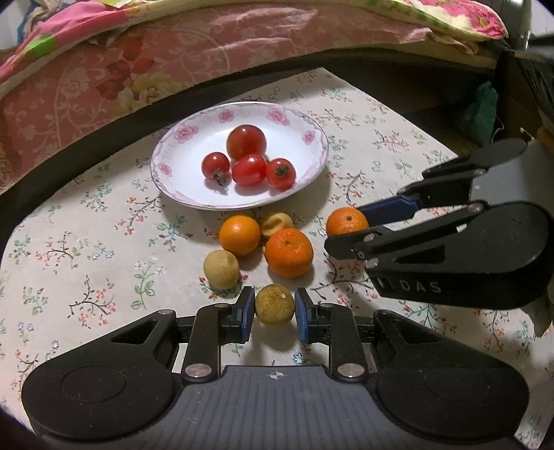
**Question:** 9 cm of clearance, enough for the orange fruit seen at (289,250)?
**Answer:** Yes.

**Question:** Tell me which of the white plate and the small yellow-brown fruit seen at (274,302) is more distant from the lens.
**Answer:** The white plate.

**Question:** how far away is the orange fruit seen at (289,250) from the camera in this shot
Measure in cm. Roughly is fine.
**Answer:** Roughly 18 cm.

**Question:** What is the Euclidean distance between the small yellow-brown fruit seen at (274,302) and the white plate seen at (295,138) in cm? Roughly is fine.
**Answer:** Roughly 21 cm.

